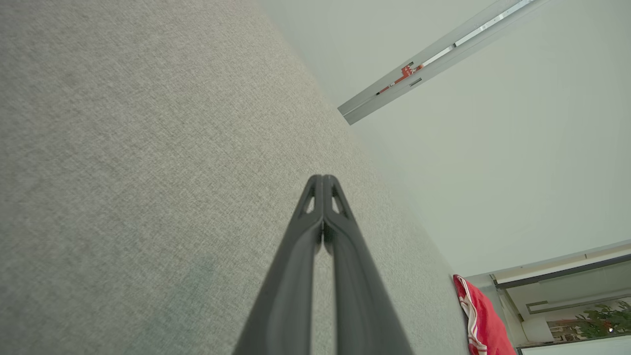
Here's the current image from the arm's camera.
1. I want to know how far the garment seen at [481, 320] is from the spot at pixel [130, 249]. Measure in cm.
61.1 centimeters.
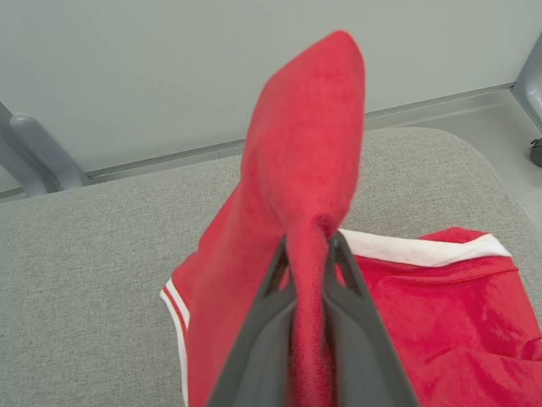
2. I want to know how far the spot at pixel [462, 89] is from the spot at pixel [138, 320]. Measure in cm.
75.3 centimeters.
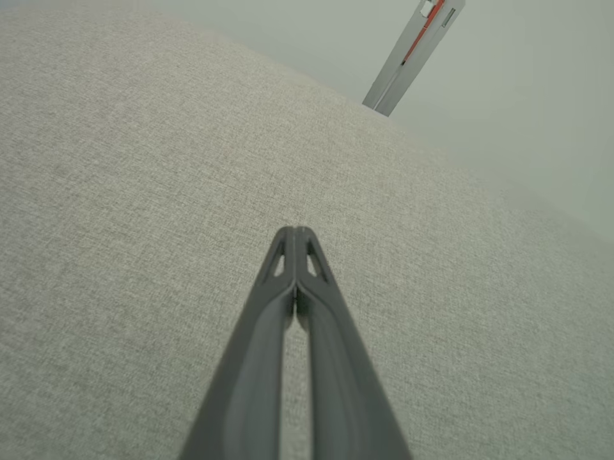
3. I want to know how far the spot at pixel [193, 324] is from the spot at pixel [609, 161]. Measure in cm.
102.3 centimeters.
